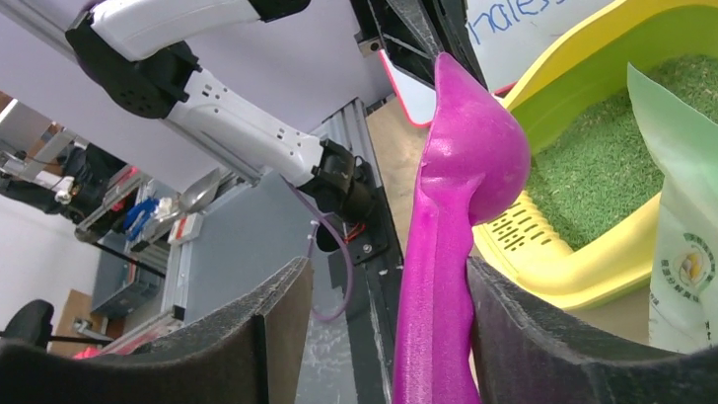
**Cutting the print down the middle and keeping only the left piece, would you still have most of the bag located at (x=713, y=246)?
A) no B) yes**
A

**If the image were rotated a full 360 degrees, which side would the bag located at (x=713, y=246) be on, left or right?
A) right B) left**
A

